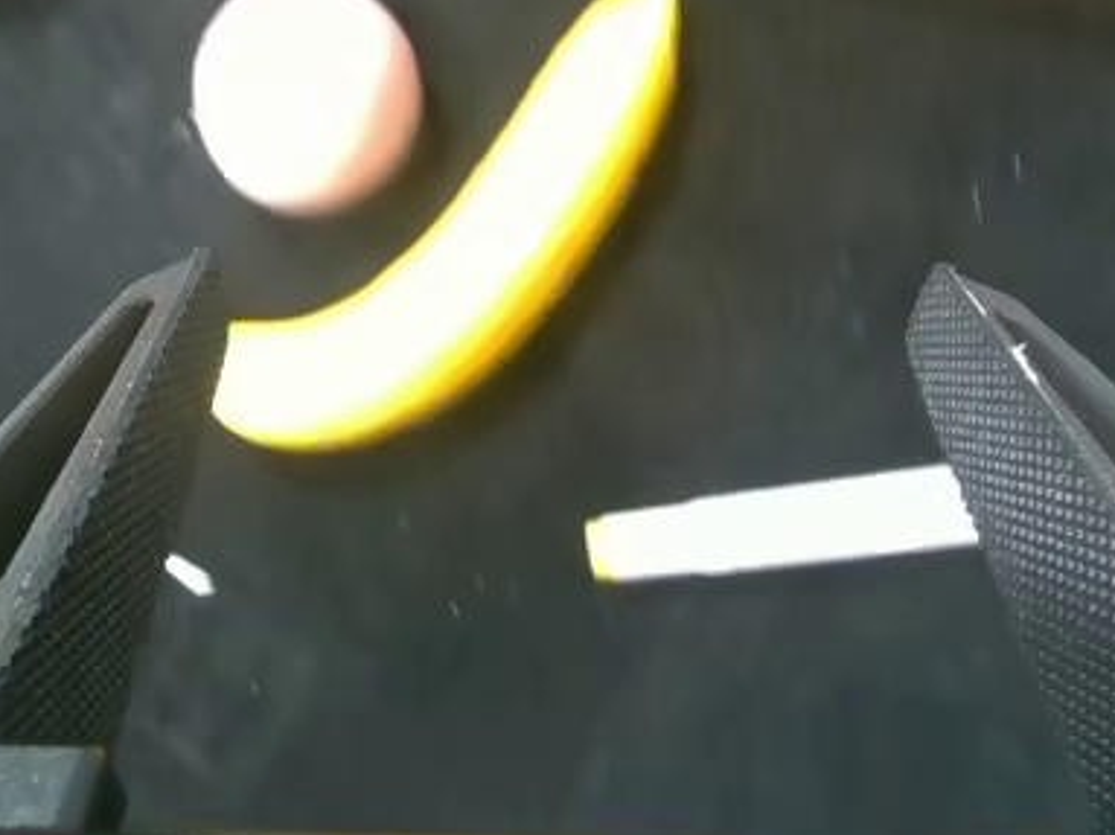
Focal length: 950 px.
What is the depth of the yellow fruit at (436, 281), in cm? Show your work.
True span: about 15.8 cm
Edges: (258, 441), (674, 68)
Span in pixels = sqrt((674 - 258)^2 + (441 - 68)^2) = 559 px
Depth = focal length * true span / span in pixels = 950 * 15.8 / 559 = 26.9 cm
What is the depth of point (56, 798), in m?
0.06
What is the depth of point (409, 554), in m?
0.28
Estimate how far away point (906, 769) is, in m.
0.23
